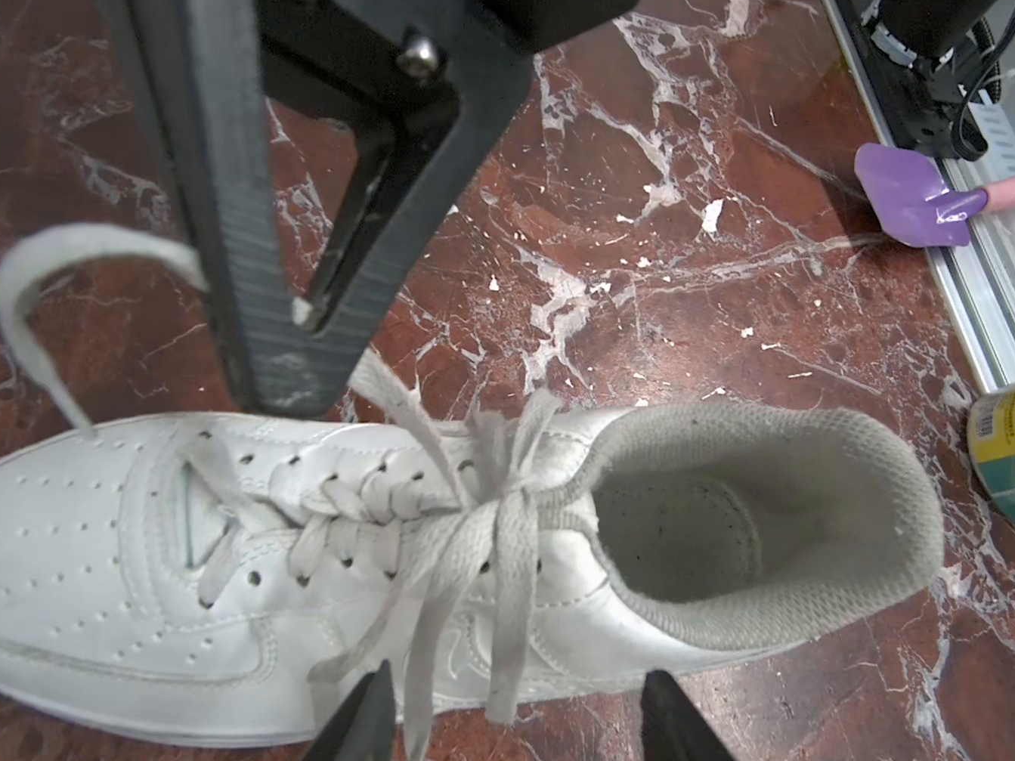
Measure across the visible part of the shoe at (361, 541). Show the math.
Real size ≈ 22.9 cm
Edge pixels: (11, 454), (787, 648)
Size in the image = sqrt((787 - 11)^2 + (648 - 454)^2) = 800 px
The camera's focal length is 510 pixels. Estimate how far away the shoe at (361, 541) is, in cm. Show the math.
Distance from the camera = focal length * real size / size in the image = 510 * 22.9 / 800 = 14.6 cm
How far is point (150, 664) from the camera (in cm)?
14.0
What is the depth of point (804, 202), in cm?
32.8
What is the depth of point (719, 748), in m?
0.07
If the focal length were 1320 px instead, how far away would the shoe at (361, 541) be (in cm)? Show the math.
Distance from the camera = focal length * real size / size in the image = 1320 * 22.9 / 800 = 37.8 cm
